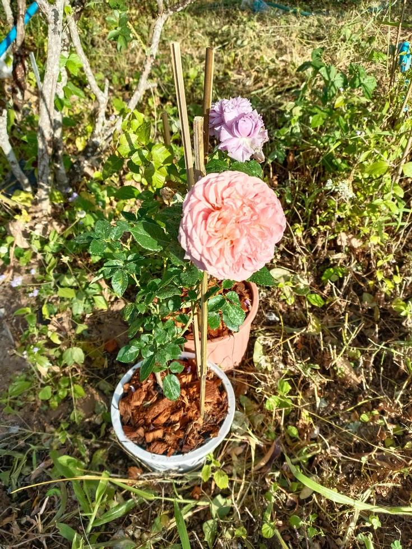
Between the pink rose located at (231, 225) and the white plastic pot located at (176, 459), the distance is 48.9 cm.
From where the picture was taken, the white plastic pot located at (176, 459) is about 94.0 cm away.
Ranking the spot at pixel (245, 134) and the spot at pixel (352, 408) by depth, the farther comes out as the spot at pixel (352, 408).
Measured from the camera, the farther of the pink rose located at (231, 225) and the spot at pixel (101, 410) is the spot at pixel (101, 410).
The spot at pixel (260, 217) and the spot at pixel (245, 134) are 14.3 cm apart.
The range from the camera to the spot at pixel (260, 217) is 64.7 cm.
The 3D distance between the spot at pixel (352, 408) and the spot at pixel (101, 410) comes to 53.3 cm.
